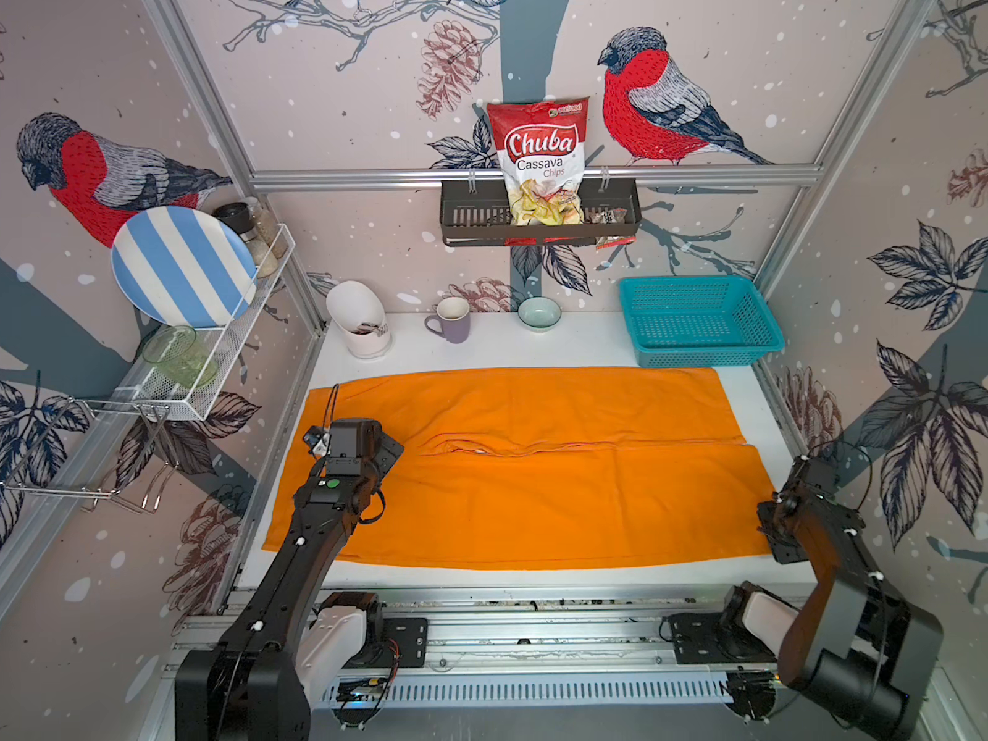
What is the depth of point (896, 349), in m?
0.795
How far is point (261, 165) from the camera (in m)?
0.946
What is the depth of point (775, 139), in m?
0.915
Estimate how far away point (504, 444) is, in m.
0.983
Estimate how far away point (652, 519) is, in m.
0.884
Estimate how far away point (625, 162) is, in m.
0.967
